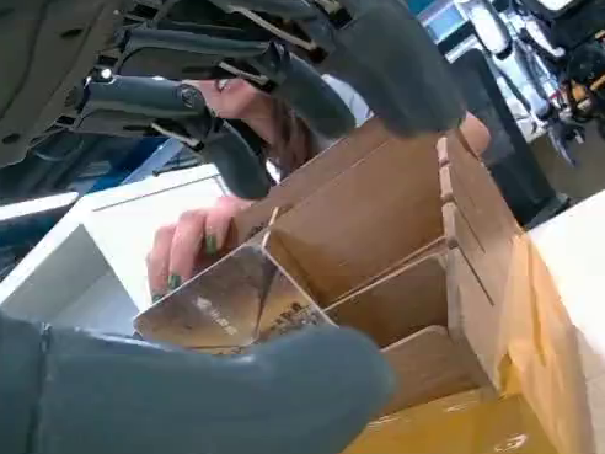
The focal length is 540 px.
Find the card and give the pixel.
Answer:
(228, 306)

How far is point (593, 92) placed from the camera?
124.9 centimetres

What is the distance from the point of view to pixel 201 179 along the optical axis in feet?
1.933

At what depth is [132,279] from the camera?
458 mm

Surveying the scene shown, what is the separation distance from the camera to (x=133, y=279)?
0.459 meters
